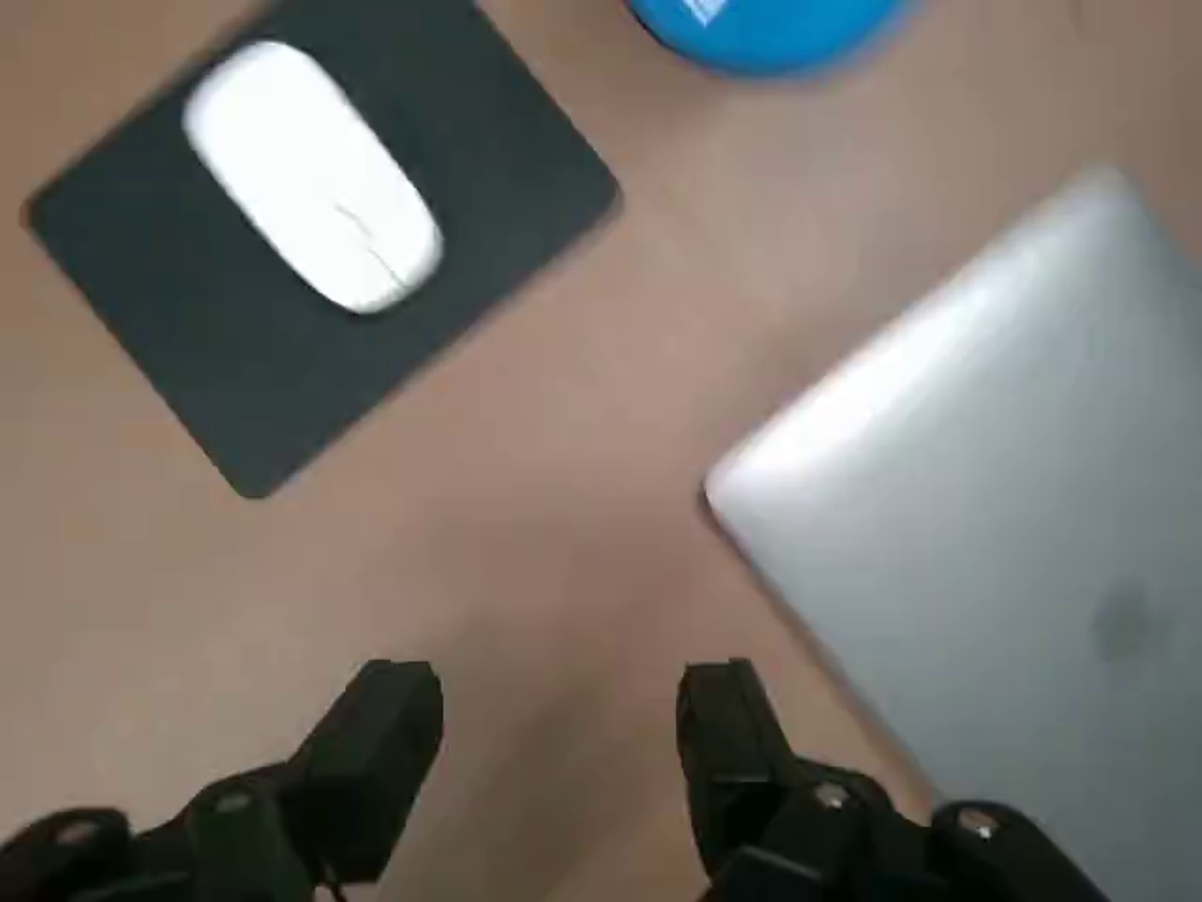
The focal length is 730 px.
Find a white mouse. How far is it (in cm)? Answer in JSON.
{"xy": [316, 171], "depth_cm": 28.3}
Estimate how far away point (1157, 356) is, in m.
0.295
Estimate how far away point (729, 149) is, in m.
0.298
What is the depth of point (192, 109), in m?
0.284
